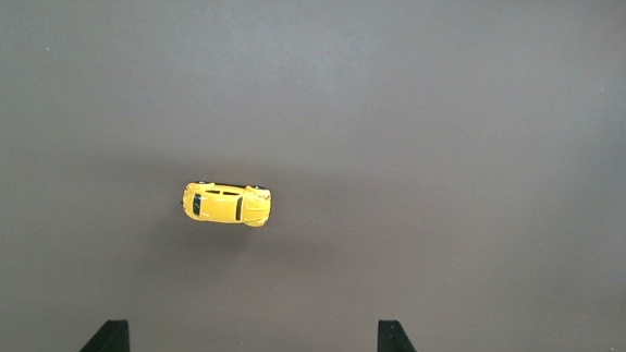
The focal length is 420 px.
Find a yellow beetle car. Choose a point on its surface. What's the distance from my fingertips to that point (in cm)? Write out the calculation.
Where the fingertips would meet: at (254, 329), depth: about 16.4 cm
Yellow beetle car: at (208, 202), depth: about 49.0 cm
Ahead = object depth - fingertip depth = 49.0 - 16.4 = 32.6 cm
Right of the fingertips: about -7.4 cm
Down from the fingertips: about -2.4 cm
Distance = sqrt(ahead^2 + right^2 + down^2) = sqrt(32.6^2 + (-7.4)^2 + (-2.4)^2) = 33.5 cm
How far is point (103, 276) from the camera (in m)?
0.537
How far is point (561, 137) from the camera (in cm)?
53.9
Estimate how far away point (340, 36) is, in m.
0.503
